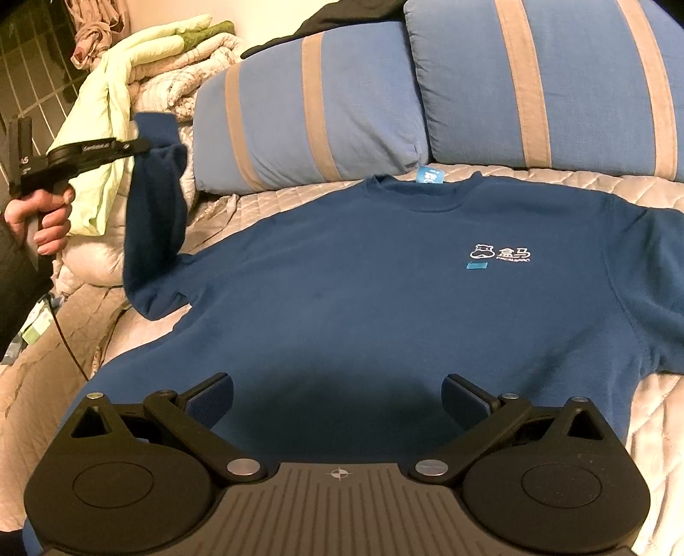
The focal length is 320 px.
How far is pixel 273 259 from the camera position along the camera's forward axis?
16.14 inches

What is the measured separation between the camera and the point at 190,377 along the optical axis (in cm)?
27.8

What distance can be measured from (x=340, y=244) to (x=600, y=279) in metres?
0.29

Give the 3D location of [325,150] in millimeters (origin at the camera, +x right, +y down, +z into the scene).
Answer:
(-28, -282, 564)

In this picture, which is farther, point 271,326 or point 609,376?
point 271,326

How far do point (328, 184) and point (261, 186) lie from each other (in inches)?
7.06

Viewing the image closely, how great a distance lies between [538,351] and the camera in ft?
0.63

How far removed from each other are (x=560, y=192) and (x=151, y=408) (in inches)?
16.70

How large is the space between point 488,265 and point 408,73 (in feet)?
1.28

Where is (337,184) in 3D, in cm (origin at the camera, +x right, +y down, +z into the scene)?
(-0.3, -22.6, 60.7)

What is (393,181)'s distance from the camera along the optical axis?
0.48 metres

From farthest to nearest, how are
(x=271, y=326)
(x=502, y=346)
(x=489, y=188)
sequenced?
(x=489, y=188), (x=271, y=326), (x=502, y=346)

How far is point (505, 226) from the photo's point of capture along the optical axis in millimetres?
319

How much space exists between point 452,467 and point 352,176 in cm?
59.5

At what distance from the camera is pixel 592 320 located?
7.30 inches

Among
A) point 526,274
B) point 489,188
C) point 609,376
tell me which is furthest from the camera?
point 489,188

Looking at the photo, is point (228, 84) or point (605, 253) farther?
point (228, 84)

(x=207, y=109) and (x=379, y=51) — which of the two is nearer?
(x=379, y=51)

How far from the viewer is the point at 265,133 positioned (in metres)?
0.59

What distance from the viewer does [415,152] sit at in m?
0.49

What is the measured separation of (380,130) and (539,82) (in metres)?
0.28

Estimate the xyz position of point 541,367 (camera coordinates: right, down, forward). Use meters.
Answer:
(0.136, 0.046, 0.182)

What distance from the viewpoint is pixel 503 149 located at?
1.330ft
